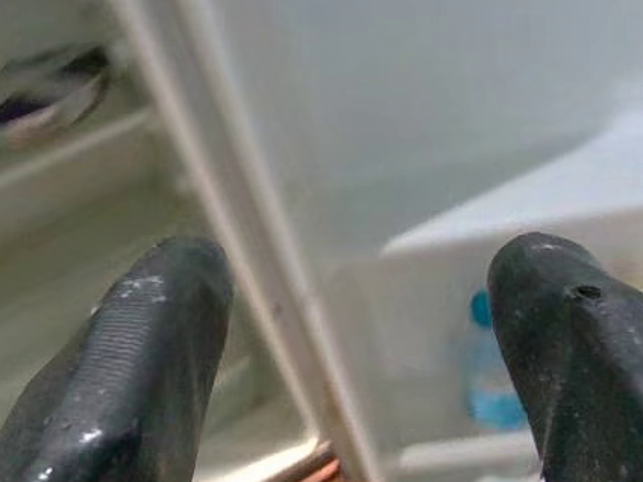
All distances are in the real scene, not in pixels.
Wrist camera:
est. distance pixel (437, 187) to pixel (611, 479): 31.1 cm.
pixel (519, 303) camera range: 9.2 cm.
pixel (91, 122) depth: 48.1 cm.
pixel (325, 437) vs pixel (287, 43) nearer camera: Pixel (287, 43).
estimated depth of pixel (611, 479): 6.7 cm.
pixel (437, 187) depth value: 37.0 cm.
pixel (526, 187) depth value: 35.8 cm.
